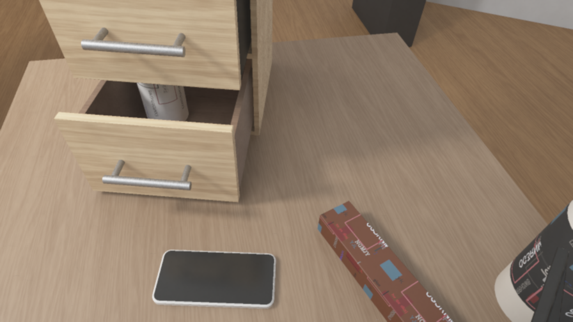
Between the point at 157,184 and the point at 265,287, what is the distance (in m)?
0.177

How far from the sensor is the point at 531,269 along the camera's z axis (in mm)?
400

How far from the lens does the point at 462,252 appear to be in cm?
50.2

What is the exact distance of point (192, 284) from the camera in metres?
0.450

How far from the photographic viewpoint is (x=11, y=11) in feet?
7.035

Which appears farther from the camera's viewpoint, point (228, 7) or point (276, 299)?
point (276, 299)

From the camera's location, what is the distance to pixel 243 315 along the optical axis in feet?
1.429

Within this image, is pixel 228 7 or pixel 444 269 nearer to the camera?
pixel 228 7

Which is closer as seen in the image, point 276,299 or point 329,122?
point 276,299

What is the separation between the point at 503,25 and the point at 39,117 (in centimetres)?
244.3

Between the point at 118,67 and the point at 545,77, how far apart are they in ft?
6.890

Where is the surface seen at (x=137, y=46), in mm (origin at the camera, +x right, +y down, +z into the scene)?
(-153, -117, 392)

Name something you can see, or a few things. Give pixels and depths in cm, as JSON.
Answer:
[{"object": "phone", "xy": [215, 279], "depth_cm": 45.5}]

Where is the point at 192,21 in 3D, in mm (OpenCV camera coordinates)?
(-99, -148, 403)

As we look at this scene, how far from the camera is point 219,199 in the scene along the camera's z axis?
0.530 metres

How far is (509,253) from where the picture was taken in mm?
503

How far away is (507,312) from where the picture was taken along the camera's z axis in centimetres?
44.4

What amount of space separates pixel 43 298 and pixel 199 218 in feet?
0.646
